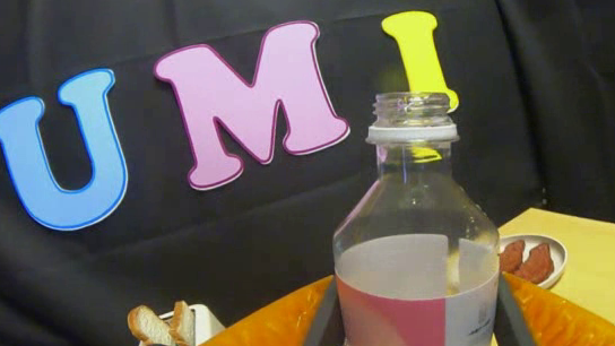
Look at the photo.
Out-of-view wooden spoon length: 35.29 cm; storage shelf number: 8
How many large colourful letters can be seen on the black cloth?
There are three letters.
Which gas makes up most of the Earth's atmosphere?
Nitrogen makes up most of the Earth's atmosphere.
In the actual world, point column 544, row 46 is how far from the point near column 268, row 332?
1.120 m
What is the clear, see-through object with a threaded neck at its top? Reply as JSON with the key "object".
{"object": "bottle"}
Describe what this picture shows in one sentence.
A clear plastic bottle with a pink and white label stands in front of a black cloth with colourful letters on it, with slices of bread in a white holder and a small plate of brown food nearby.
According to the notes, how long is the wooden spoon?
The wooden spoon is 35.29 cm long.
How far is the point near column 268, row 332 from me, looking through this camera?
0.111 m
what depth is point column 237, row 131 at
0.704 m
